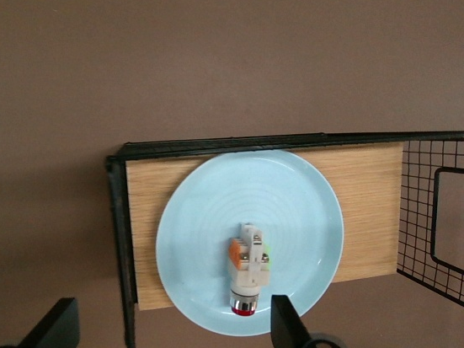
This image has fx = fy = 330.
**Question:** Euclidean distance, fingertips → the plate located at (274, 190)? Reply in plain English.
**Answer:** I estimate 18.5 cm.

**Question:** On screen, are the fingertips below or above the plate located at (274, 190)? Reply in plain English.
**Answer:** The fingertips appear below the plate located at (274, 190) in the picture.

